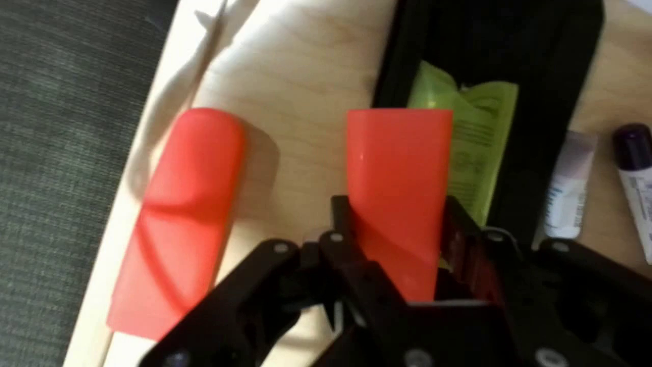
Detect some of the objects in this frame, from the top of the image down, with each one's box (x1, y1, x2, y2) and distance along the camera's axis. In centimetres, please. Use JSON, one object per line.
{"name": "black pouch", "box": [372, 0, 604, 247], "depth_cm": 17.8}
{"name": "green packet", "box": [408, 61, 518, 226], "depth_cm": 17.0}
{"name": "white tube", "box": [544, 130, 597, 239], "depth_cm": 19.5}

